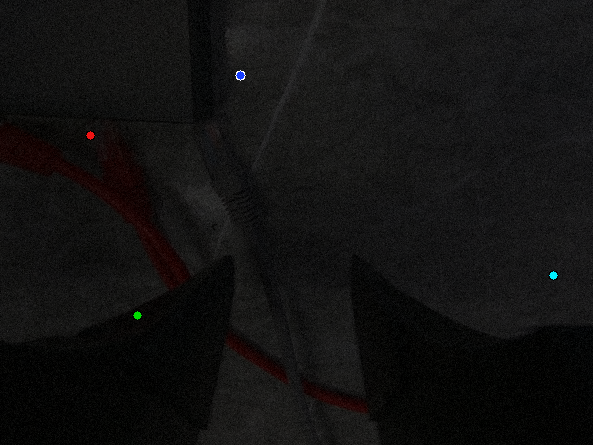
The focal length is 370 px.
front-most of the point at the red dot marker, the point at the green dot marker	point at the green dot marker
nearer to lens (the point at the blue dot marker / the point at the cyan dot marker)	point at the blue dot marker
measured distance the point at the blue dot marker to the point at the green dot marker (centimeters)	9.5
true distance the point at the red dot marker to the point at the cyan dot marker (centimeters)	20.9
